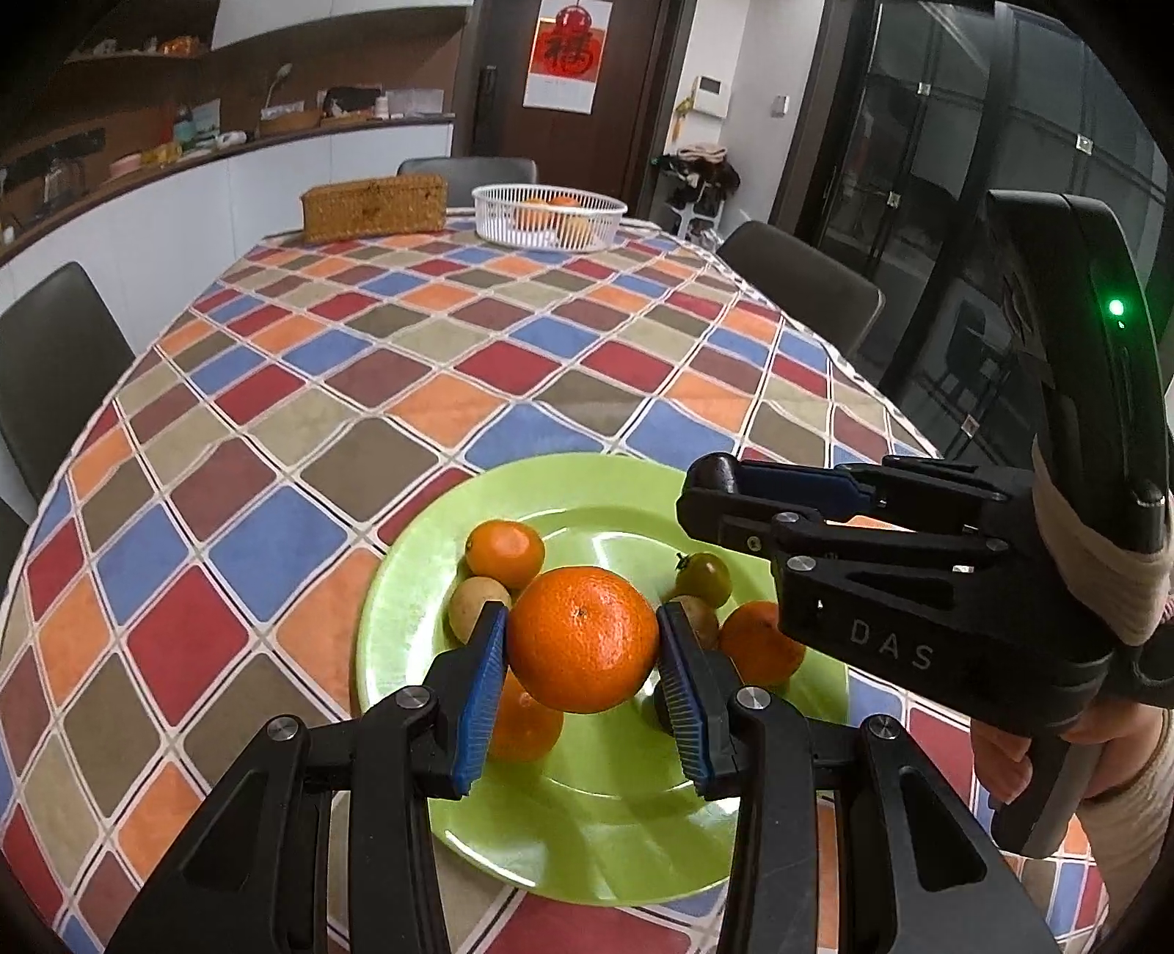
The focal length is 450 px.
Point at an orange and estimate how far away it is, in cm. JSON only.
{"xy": [580, 630], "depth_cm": 10.2}
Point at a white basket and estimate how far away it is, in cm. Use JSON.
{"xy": [507, 220], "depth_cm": 59.2}
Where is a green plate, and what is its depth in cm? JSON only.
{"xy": [596, 823], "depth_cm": 13.3}
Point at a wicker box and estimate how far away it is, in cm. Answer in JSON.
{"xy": [397, 203], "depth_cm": 58.5}
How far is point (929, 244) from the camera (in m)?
0.945
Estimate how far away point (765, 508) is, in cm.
12.9
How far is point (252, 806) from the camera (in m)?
0.047
